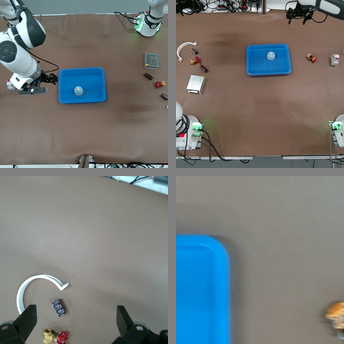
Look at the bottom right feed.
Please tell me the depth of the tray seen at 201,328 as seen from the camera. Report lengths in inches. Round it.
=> about 18 in
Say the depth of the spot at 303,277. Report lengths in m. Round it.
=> about 0.44 m
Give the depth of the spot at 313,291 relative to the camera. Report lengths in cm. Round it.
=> about 45 cm
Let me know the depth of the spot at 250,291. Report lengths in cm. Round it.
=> about 44 cm
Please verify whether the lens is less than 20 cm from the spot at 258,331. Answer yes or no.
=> no
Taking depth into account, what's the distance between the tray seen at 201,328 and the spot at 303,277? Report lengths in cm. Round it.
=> about 17 cm
